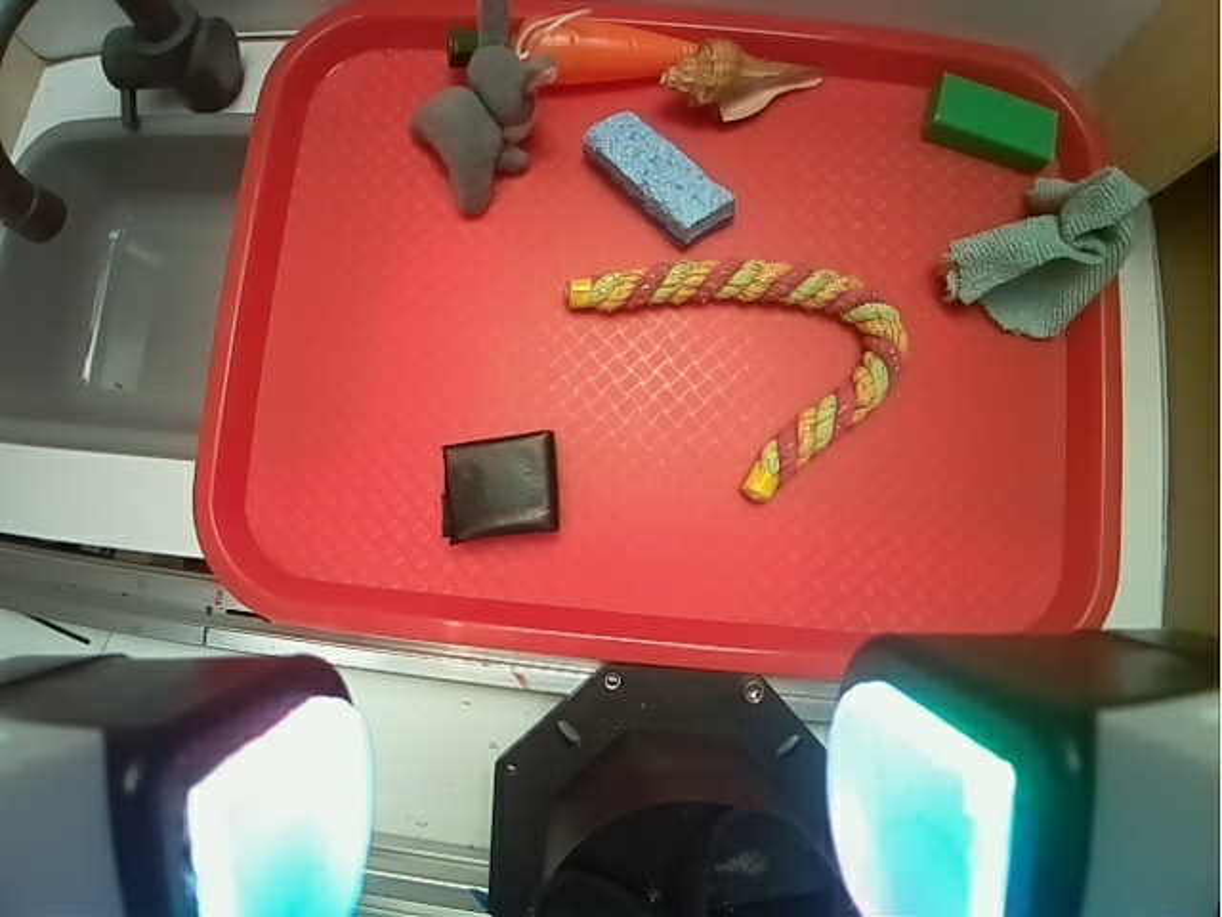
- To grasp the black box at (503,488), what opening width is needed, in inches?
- My estimate is 1.9 in.
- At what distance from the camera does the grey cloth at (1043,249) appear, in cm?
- 24.8 cm from the camera.
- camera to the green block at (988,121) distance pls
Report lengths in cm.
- Looks like 28.5 cm.
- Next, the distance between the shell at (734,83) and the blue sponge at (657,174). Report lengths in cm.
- Somewhere around 5.8 cm.
